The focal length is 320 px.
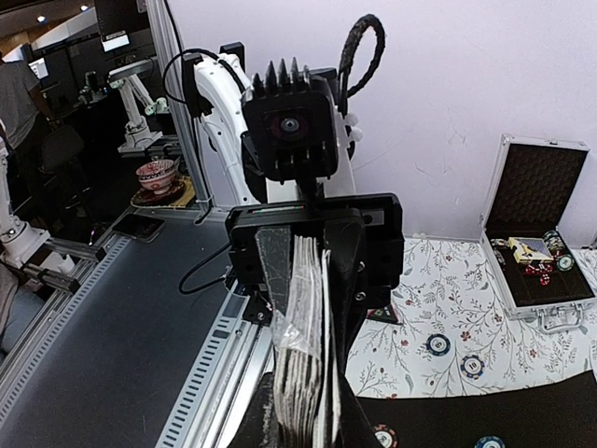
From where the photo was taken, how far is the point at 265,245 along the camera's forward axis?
15.1 centimetres

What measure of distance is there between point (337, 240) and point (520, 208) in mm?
597

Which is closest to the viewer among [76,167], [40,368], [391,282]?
[391,282]

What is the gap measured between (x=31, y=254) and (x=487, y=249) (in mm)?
1157

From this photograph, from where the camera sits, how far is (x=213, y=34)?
1.743ft

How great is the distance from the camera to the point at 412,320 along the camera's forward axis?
0.483 m

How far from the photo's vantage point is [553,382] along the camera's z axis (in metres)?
0.340

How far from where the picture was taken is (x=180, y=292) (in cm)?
58.0

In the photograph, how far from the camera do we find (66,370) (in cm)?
43.8

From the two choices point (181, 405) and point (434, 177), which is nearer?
point (181, 405)

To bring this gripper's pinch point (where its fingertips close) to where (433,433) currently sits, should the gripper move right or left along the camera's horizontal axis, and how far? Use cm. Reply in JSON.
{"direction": "right", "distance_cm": 17.4}

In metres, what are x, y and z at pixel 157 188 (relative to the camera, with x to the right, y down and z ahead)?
(-0.402, -0.097, 0.829)

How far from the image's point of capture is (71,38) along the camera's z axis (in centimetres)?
271.8

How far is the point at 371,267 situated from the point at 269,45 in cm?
50.5

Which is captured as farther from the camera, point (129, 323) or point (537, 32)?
point (129, 323)

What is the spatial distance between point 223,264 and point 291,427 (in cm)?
59.2

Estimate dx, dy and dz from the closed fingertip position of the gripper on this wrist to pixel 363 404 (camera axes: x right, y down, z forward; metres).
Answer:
(0.085, 0.196, 0.287)

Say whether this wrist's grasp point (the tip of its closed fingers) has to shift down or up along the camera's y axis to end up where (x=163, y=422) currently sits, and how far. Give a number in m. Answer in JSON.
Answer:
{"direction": "down", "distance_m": 0.240}

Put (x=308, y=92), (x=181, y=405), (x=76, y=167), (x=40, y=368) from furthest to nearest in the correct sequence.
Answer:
1. (x=76, y=167)
2. (x=40, y=368)
3. (x=181, y=405)
4. (x=308, y=92)

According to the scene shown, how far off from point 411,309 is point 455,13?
50.9 cm

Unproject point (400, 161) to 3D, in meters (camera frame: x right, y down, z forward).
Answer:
(0.203, -0.123, 0.614)

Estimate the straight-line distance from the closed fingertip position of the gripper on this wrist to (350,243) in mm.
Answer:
70

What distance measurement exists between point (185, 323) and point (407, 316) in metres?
0.383

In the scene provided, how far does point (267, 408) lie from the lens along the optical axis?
0.064m

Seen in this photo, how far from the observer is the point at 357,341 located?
1.538 ft

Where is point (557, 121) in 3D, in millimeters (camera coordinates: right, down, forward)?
(498, -195, 455)
